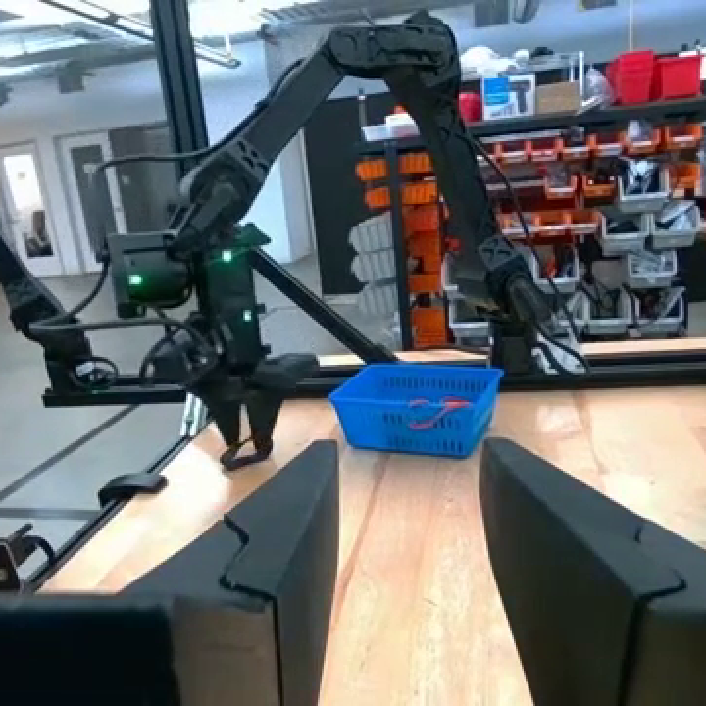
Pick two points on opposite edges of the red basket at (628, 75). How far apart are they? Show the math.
Actual span: about 16.3 cm
Edges: (630, 51), (630, 102)
Apparent span = 102 - 51 = 51 px
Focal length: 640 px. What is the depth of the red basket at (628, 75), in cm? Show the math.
Depth = focal length * actual span / apparent span = 640 * 16.3 / 51 = 204.5 cm
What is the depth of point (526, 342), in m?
0.747
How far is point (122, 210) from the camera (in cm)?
458.5
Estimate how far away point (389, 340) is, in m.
2.913
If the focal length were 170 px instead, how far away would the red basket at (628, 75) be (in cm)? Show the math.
Depth = focal length * actual span / apparent span = 170 * 16.3 / 51 = 54.3 cm
